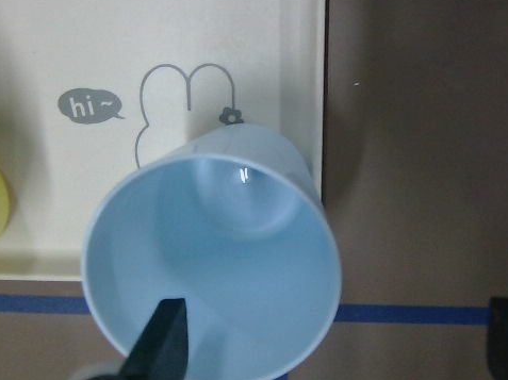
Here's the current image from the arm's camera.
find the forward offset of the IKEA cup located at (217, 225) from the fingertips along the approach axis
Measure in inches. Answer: Roughly 2.6in.
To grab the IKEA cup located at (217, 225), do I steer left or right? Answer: Left.
